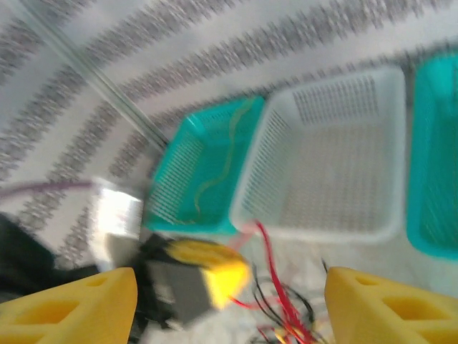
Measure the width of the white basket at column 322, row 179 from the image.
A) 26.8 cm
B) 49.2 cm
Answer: A) 26.8 cm
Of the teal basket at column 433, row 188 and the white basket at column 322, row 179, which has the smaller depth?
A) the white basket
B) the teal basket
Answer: B) the teal basket
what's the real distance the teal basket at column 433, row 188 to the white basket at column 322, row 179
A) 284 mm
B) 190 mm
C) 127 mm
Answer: B) 190 mm
